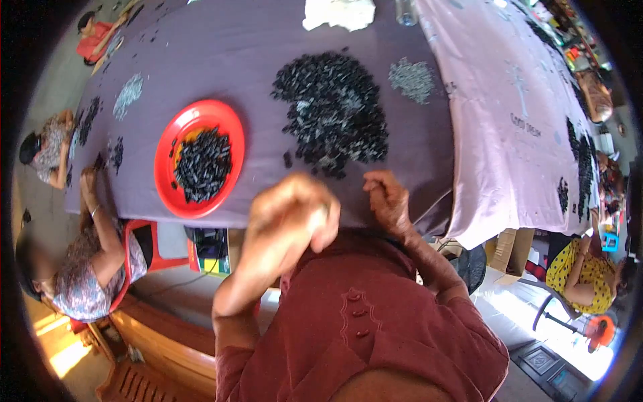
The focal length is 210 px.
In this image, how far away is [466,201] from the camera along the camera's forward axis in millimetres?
398

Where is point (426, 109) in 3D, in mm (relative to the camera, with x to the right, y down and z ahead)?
(226, -230, 398)

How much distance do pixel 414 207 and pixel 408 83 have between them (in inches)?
11.23

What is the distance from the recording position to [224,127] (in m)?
0.38

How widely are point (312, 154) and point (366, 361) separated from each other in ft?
1.13

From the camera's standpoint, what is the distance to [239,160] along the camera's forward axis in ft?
1.20

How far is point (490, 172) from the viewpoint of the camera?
380 millimetres

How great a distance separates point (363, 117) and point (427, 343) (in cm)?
38.7

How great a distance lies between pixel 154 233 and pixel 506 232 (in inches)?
64.86

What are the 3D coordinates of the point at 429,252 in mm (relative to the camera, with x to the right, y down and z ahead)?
(191, 83, 351)

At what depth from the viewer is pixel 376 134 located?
14.72 inches

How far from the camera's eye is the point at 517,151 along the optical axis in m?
0.40

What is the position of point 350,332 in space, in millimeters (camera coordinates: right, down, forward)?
(23, 133, 193)

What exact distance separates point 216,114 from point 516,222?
0.83m

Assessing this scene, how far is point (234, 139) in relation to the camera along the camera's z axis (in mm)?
376

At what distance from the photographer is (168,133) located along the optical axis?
36.1cm

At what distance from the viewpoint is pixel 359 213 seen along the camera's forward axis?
0.40 m
